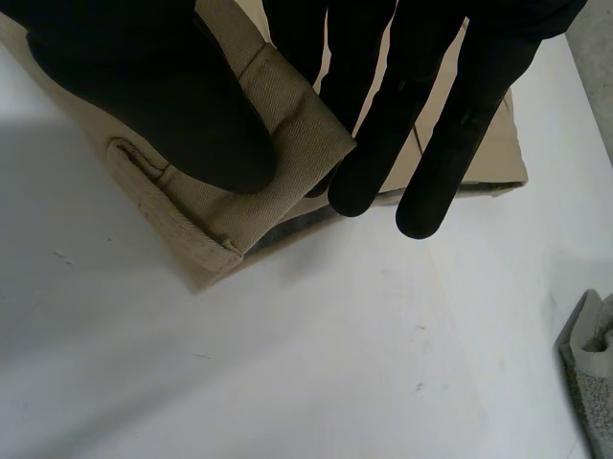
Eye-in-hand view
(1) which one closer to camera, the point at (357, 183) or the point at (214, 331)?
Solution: The point at (357, 183).
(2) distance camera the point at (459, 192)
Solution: 29.2 cm.
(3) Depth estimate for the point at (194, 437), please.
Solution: 14.3 cm.
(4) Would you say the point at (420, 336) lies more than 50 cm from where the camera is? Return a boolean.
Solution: False
